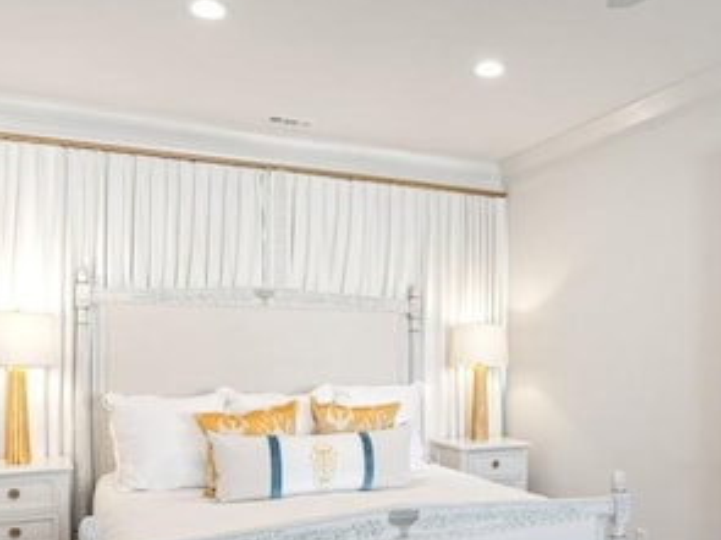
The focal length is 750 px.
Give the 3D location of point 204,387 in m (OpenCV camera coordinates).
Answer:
(-0.89, 0.69, 4.45)

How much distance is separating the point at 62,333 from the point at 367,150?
2166 mm

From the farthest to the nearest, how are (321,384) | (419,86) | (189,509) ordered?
(321,384)
(419,86)
(189,509)

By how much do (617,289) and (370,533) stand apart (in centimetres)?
229

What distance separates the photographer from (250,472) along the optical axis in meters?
3.41

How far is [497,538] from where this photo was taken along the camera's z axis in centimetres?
279

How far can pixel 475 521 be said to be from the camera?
2776 millimetres

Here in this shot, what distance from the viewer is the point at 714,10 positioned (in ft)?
9.56

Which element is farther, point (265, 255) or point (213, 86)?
point (265, 255)

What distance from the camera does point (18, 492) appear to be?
3764 millimetres

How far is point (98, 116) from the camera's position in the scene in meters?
4.53

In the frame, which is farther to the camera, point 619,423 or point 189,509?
point 619,423

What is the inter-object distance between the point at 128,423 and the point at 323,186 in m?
1.96

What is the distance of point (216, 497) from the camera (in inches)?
137

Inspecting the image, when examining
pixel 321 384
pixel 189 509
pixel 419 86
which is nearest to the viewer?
pixel 189 509

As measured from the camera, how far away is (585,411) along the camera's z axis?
14.4 ft

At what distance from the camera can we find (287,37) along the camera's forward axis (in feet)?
11.1

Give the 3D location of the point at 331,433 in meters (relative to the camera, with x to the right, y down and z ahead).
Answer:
(-0.14, 0.87, 3.92)

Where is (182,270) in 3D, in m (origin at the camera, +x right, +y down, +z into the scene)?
(-1.03, 0.02, 4.64)

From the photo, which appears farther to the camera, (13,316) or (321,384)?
(321,384)

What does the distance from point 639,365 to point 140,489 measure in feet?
8.75

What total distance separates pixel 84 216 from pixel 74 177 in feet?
0.72

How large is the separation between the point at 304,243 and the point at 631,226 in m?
2.03
